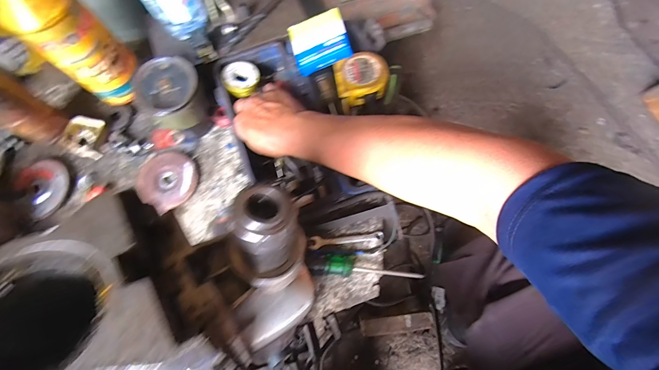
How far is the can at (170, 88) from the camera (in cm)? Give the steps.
Edge pixels: (135, 97), (206, 97)
Physical span across the line of sight: about 10.6 cm
Span in pixels = 206 - 135 = 71 px
Focal length: about 310 px
Depth = focal length * physical span / span in pixels = 310 * 10.6 / 71 = 46.3 cm
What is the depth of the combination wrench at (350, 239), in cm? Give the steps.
Edge pixels: (308, 244), (383, 239)
Physical span across the line of sight: about 11.7 cm
Span in pixels = sqrt((383 - 308)^2 + (244 - 239)^2) = 75 px
Depth = focal length * physical span / span in pixels = 310 * 11.7 / 75 = 48.4 cm
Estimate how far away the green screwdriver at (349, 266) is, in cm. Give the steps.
Edge pixels: (309, 268), (424, 275)
Physical span across the line of sight: about 16.9 cm
Span in pixels = sqrt((424 - 309)^2 + (275 - 268)^2) = 115 px
Depth = focal length * physical span / span in pixels = 310 * 16.9 / 115 = 45.6 cm
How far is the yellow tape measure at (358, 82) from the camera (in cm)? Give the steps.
Edge pixels: (336, 90), (388, 66)
Physical span across the line of sight: about 8.3 cm
Span in pixels = sqrt((388 - 336)^2 + (90 - 66)^2) = 57 px
Depth = focal length * physical span / span in pixels = 310 * 8.3 / 57 = 45.1 cm
